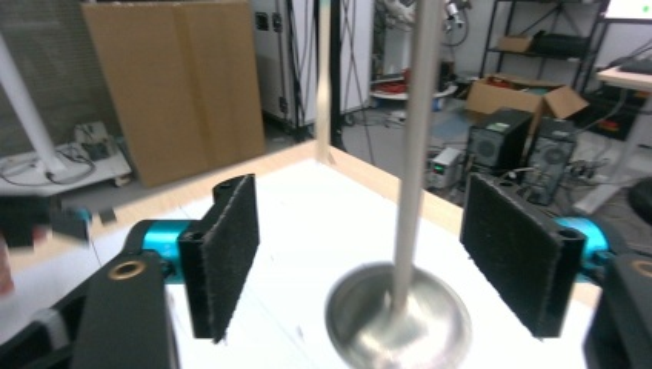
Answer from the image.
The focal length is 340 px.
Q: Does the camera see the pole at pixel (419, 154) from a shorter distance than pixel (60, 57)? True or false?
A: True.
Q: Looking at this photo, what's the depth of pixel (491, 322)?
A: The depth is 33.6 cm.
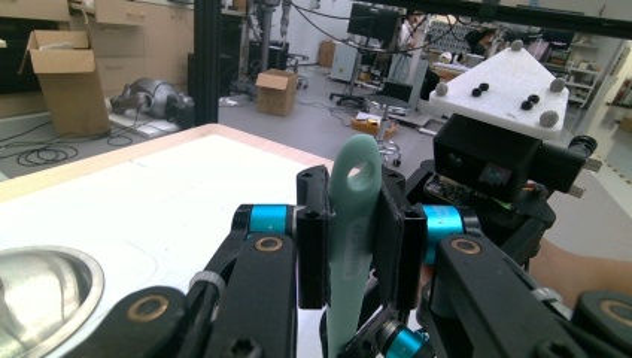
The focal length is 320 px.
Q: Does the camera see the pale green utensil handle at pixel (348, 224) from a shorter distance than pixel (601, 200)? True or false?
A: True.
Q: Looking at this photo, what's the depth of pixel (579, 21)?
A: The depth is 83.6 cm.
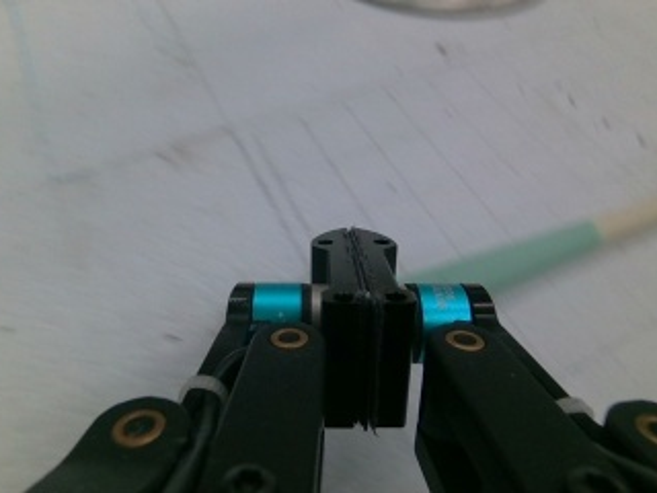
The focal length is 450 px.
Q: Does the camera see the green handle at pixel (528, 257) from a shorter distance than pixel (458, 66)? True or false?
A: True.
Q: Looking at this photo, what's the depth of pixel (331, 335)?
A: The depth is 7.9 cm.
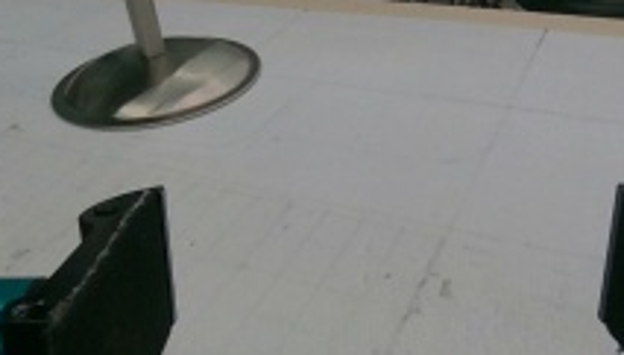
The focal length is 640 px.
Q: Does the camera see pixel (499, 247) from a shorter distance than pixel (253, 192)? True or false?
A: True.
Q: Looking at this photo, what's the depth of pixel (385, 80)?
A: The depth is 42.6 cm.
